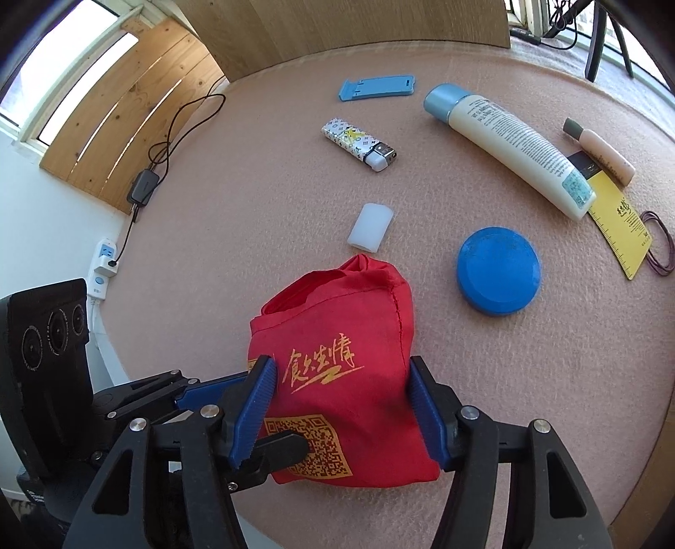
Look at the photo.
### What depth does the camera see point <250, 165> at? Tell me briefly.
24.8 centimeters, roughly.

### What depth does the camera see point <215, 306> at? Tell me briefly.
21.2 centimeters, roughly.

### What depth does the camera see point <445, 177> at? Tell me briefly.
15.7 centimeters, roughly.

### What depth does the camera see point <545, 280> at? Tell me briefly.
11.6 centimeters, roughly.

